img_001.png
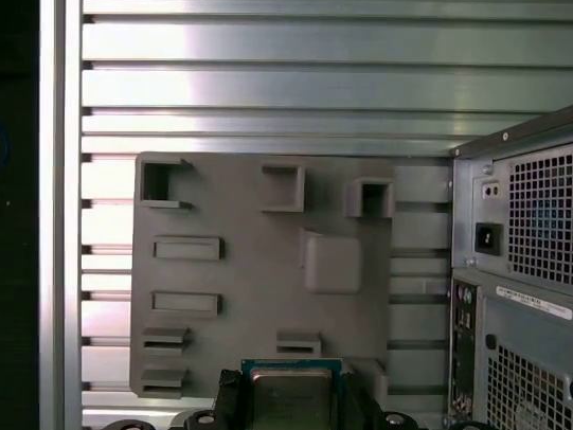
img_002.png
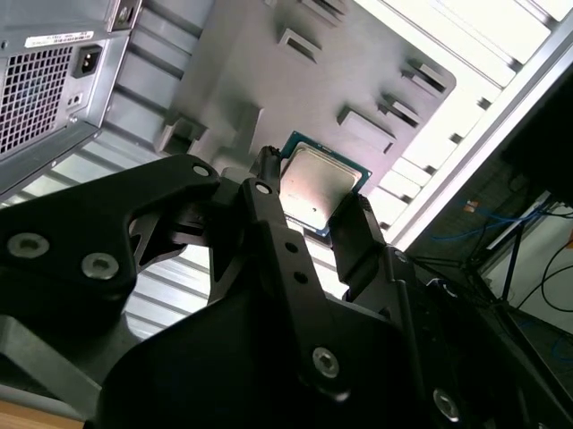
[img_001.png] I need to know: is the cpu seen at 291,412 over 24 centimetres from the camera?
No.

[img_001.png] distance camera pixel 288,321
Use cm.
Around 35.3 centimetres.

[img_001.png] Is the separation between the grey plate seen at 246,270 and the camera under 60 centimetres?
Yes.

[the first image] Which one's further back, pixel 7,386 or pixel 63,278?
Pixel 7,386.

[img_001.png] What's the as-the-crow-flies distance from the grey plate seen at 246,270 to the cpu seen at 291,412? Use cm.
Around 20.9 centimetres.

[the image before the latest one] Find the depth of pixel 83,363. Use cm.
Around 35.2 centimetres.

